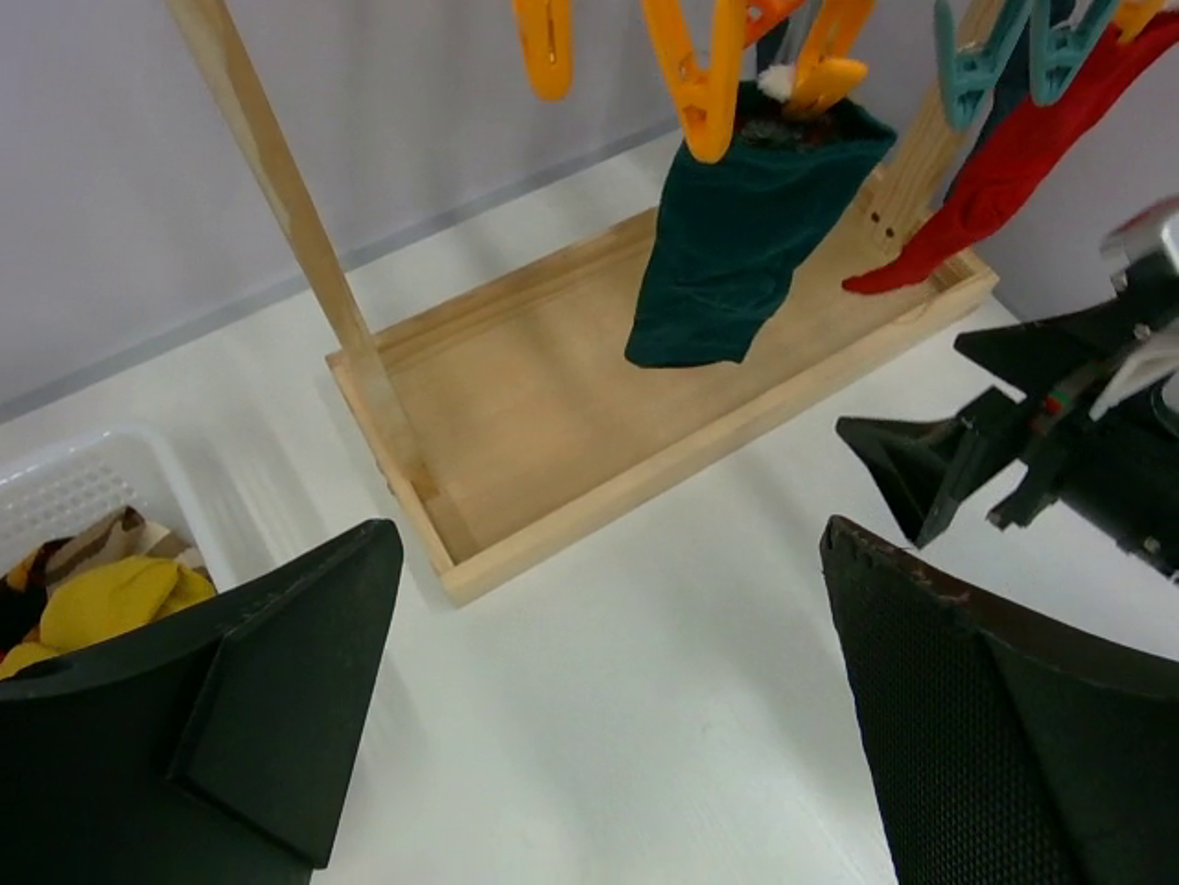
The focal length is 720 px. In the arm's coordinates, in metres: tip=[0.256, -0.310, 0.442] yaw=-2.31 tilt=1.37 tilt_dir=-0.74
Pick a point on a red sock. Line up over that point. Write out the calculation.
Red sock: pixel (1028, 142)
Going straight down, the gripper lands at: (588, 748)
Gap right in the picture ≈ 0.221 m
Gap up in the picture ≈ 0.261 m
Picture right, in the arm's axes = (cos(yaw), sin(yaw)) = (cos(-2.31), sin(-2.31)) = (-0.674, -0.739)
Picture up, in the arm's axes = (-sin(yaw), cos(yaw)) = (0.739, -0.674)
Move = gap right * picture right + gap up * picture up = 0.221 * (-0.674, -0.739) + 0.261 * (0.739, -0.674) = (0.044, -0.339) m
New position = tip + move = (0.256, -0.310) + (0.044, -0.339) = (0.300, -0.649) m
Length of the move = sqrt(0.044^2 + (-0.339)^2) = 0.342 m
Lined up before the move (within 0.02 m)? 0.342 >= 0.02, so no
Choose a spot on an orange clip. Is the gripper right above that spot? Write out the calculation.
Orange clip: pixel (542, 35)
Going straight down, the gripper lands at: (588, 748)
Gap right in the picture ≈ -0.022 m
Gap up in the picture ≈ 0.175 m
Picture right, in the arm's axes = (cos(yaw), sin(yaw)) = (cos(-2.31), sin(-2.31)) = (-0.674, -0.739)
Picture up, in the arm's axes = (-sin(yaw), cos(yaw)) = (0.739, -0.674)
Move = gap right * picture right + gap up * picture up = -0.022 * (-0.674, -0.739) + 0.175 * (0.739, -0.674) = (0.144, -0.102) m
New position = tip + move = (0.256, -0.310) + (0.144, -0.102) = (0.400, -0.412) m
Length of the move = sqrt(0.144^2 + (-0.102)^2) = 0.176 m
Lined up (within 0.02 m)? 0.176 >= 0.02, so no
